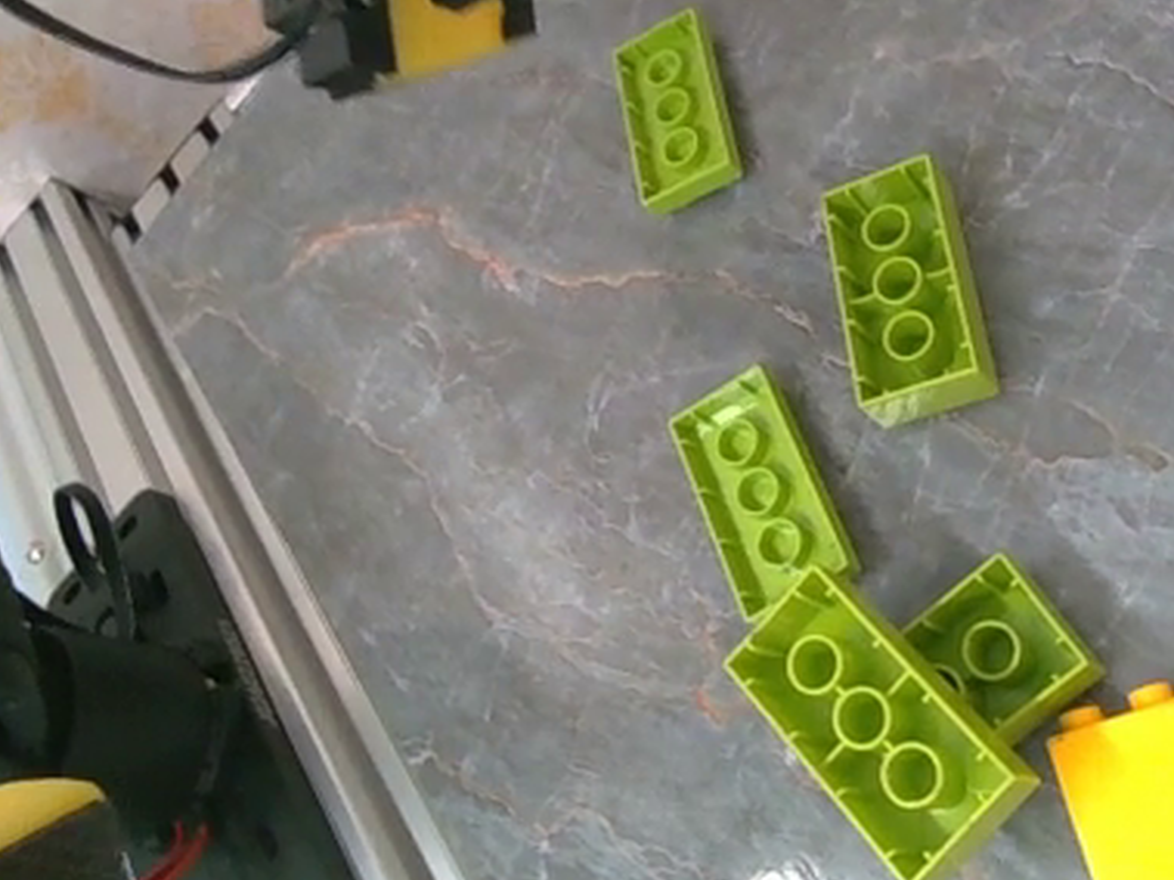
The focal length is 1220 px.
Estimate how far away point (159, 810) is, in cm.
36.5
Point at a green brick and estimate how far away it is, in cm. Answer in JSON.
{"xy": [887, 735], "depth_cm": 25.2}
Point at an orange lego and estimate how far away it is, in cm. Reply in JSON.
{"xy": [1141, 779], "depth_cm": 25.0}
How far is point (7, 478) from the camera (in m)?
0.521
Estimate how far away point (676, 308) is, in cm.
37.0
